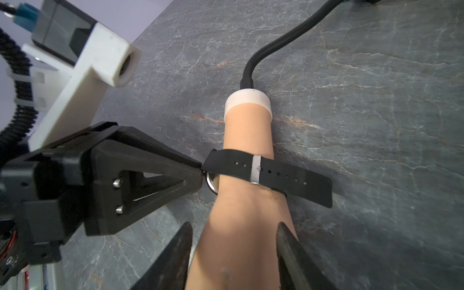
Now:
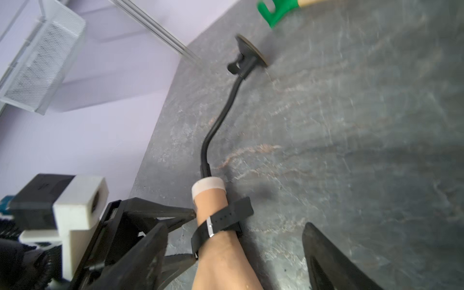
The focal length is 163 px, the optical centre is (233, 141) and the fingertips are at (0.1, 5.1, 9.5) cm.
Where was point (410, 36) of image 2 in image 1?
out of view
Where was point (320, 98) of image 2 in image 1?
[394, 92]
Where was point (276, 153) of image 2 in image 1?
[311, 133]
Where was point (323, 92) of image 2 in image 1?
[400, 87]
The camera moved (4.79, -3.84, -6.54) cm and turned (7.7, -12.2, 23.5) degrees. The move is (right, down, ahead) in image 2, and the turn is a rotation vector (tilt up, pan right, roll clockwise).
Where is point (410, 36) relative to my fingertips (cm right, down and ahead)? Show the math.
In image 1: out of view, so can't triangulate
Depth ≈ 14.7 cm
Right of the camera ≈ 16.2 cm
Down from the camera ≈ -8.8 cm
Offset = (right, down, depth) − fingertips = (16.2, -8.8, 14.7) − (0.1, 5.1, 9.5) = (16.1, -13.9, 5.2) cm
Is that point where the fingertips would close? no
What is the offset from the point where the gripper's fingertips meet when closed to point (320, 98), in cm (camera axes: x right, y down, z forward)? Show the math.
In image 1: (394, 92)
Lens distortion: small
Without the rotation = (394, 92) rotated by (-7.7, 12.2, -23.5) degrees = (426, 27)
Disparity in x = 426 − 320 = 106 px
Pixels from centre = 426 − 233 = 193 px
Depth = (focal length × move right − pixels from centre × move ahead) / disparity = (163 × 4.79 − 193 × (-6.54)) / 106 = (780.77 − (-1262.22)) / 106 = 2042.99 / 106 = 19.3 cm
Right of the camera ≈ 10.4 cm
Down from the camera ≈ -4.7 cm
Offset = (right, down, depth) − fingertips = (10.4, -4.7, 19.3) − (0.1, 5.1, 9.5) = (10.3, -9.8, 9.8) cm
Is that point where the fingertips would close? no
